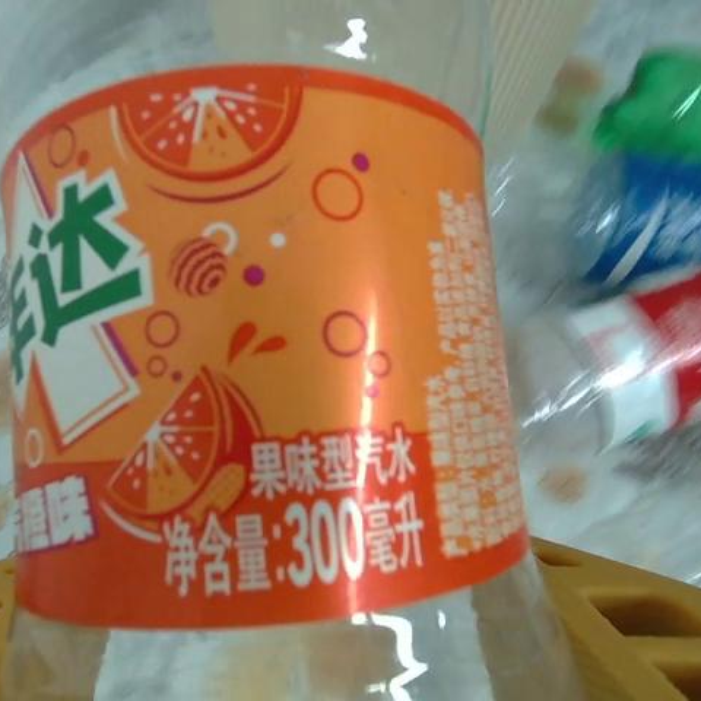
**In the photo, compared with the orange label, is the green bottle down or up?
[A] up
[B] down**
[A]

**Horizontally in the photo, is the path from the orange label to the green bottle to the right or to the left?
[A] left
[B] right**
[B]

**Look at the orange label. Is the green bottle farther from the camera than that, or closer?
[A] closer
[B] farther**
[B]

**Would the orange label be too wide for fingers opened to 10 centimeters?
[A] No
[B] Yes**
[A]

